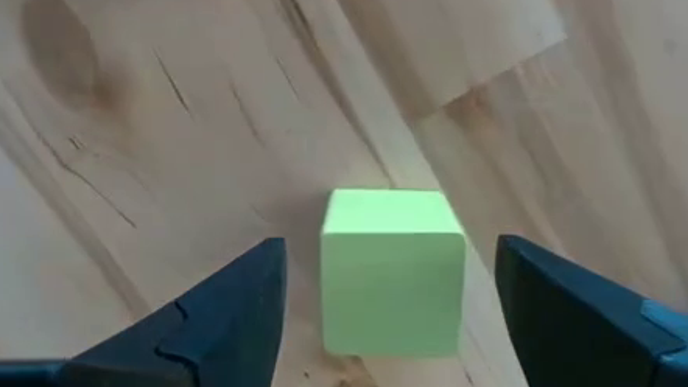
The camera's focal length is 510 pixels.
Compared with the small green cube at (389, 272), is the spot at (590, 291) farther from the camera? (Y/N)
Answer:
N
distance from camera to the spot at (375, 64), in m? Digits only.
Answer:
0.12
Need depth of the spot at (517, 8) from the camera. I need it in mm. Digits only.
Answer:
117
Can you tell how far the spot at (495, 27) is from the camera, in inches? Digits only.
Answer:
5
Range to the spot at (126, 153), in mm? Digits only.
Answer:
131
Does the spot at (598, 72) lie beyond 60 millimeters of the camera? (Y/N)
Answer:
Y
